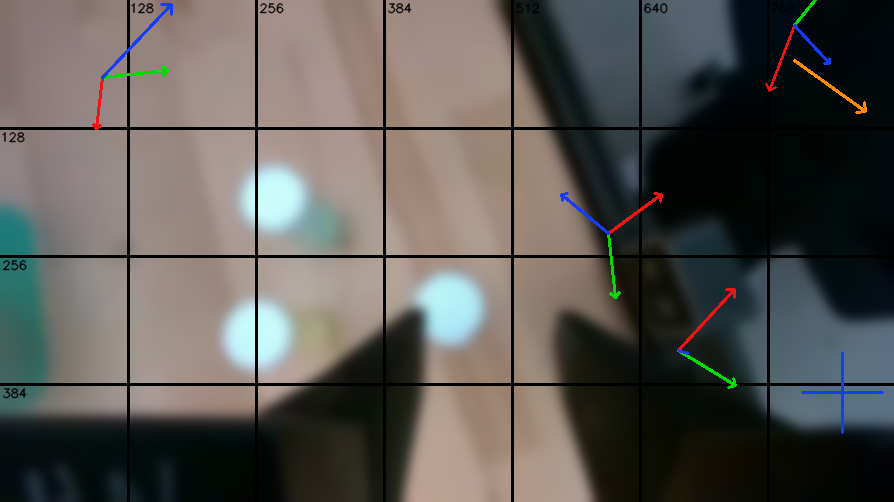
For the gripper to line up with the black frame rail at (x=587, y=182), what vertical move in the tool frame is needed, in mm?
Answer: 10 millimeters up.
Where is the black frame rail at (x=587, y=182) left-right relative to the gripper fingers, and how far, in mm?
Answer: 63 millimeters right.
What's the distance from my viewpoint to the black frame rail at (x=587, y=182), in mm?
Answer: 244 millimeters.
